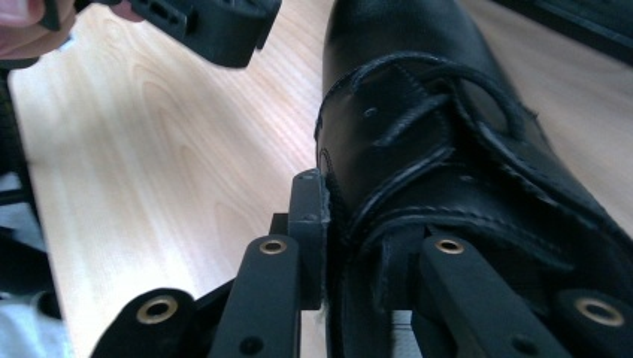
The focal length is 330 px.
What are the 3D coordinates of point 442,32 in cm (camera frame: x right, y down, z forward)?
(5.1, -6.0, 13.0)

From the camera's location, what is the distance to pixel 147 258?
0.211 metres

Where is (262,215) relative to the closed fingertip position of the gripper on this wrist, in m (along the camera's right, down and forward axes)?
(-0.041, 0.014, 0.085)

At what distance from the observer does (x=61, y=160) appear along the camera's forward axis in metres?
0.274

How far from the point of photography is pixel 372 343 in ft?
0.269

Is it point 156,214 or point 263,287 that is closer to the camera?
point 263,287

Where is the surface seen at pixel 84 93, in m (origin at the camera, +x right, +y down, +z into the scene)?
(-0.216, -0.081, 0.301)

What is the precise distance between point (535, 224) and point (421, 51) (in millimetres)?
71

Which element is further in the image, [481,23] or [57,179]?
[57,179]

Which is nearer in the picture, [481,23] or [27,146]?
[481,23]

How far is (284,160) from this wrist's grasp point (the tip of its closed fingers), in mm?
102

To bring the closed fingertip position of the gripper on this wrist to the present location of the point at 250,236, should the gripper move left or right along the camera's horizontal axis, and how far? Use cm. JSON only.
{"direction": "left", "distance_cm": 4.8}

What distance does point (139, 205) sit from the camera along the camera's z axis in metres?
0.229

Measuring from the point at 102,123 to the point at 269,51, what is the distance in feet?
0.519

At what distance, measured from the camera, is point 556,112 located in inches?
6.68

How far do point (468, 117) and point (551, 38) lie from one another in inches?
6.03

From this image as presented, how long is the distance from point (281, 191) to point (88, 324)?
15.0cm

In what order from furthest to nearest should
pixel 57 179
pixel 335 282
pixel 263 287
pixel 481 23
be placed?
pixel 57 179
pixel 481 23
pixel 335 282
pixel 263 287

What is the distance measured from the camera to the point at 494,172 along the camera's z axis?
0.082 metres

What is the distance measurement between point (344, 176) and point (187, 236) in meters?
0.151

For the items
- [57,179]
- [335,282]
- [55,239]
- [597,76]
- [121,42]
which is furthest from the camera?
[121,42]

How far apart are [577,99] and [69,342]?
1.148 feet

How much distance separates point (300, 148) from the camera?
0.207 metres

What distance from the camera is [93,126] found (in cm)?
27.8

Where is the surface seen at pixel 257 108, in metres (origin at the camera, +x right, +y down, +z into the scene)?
(-0.041, -0.051, 0.231)

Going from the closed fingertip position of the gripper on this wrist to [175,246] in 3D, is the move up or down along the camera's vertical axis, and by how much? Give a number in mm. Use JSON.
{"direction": "down", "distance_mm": 35}

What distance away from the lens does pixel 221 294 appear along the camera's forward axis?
0.217ft
